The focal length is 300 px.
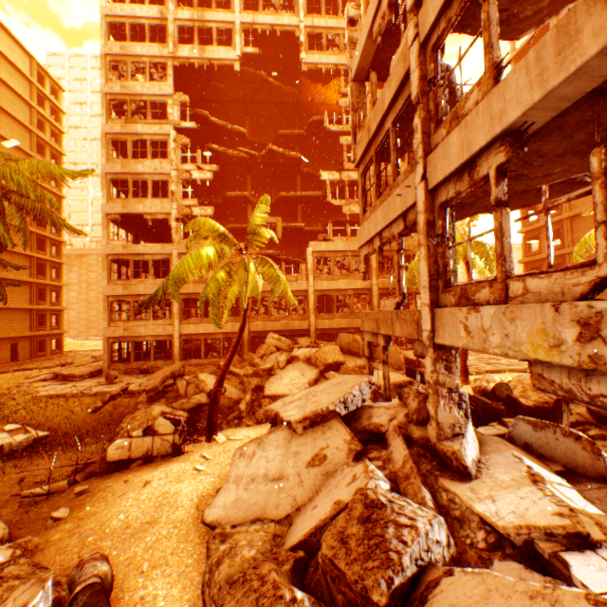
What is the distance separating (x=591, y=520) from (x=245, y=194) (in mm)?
29145

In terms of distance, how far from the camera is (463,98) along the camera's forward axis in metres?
5.08

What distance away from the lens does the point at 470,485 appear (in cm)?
504

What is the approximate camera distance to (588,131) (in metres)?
4.33

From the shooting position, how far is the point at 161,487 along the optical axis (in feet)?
22.9

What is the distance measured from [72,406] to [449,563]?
17.1 m

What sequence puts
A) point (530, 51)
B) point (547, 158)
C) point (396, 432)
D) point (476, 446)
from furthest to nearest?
point (396, 432)
point (476, 446)
point (547, 158)
point (530, 51)

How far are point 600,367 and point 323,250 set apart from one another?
21.2 metres

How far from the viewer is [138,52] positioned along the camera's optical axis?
22.9 metres

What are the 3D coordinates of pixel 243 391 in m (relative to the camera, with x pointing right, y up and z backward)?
(-3.13, -4.56, -15.78)

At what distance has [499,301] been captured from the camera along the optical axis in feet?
14.3

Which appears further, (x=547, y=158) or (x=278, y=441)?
(x=278, y=441)

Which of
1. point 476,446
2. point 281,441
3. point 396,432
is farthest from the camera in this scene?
point 281,441

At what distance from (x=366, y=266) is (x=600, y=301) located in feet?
26.2

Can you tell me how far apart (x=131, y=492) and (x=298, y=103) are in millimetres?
32472

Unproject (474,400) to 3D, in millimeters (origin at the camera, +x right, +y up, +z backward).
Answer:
(5015, -2848, -8891)

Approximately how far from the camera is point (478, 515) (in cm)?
441

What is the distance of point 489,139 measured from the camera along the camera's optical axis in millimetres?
4281

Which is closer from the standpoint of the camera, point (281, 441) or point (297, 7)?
point (281, 441)

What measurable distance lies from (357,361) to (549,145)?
14.4m

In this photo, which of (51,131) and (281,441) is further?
(51,131)

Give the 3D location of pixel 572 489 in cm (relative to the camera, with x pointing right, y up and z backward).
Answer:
(435, -301, -491)

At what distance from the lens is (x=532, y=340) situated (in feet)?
12.0
